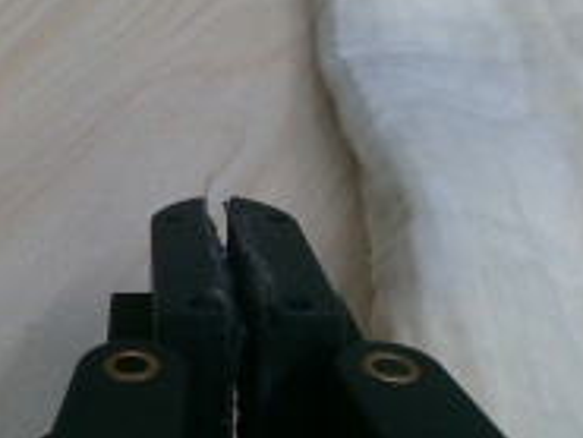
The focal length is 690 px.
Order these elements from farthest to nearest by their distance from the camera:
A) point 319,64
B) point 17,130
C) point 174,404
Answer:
point 319,64 → point 17,130 → point 174,404

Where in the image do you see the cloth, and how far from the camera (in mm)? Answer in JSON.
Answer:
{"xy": [496, 121], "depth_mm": 167}

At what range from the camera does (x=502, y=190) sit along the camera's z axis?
159 millimetres

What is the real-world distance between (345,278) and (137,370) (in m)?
0.076

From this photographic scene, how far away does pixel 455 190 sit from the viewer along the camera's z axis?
15.7 centimetres

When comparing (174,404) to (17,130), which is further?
(17,130)

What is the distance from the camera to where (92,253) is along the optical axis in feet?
0.448

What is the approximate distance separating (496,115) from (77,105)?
96 millimetres

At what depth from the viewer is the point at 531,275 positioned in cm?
15.0

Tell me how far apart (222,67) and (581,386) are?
0.099 meters

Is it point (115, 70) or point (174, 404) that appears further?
point (115, 70)

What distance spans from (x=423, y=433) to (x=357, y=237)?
84 millimetres

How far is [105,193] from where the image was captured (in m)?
0.143

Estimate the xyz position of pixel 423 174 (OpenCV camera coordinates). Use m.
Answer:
(0.028, -0.010, 0.157)

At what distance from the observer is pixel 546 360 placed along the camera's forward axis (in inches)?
5.63

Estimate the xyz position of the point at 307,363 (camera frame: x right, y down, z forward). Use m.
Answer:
(0.001, 0.016, 0.079)

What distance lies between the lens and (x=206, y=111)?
15.6cm

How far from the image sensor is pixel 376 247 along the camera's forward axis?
148mm
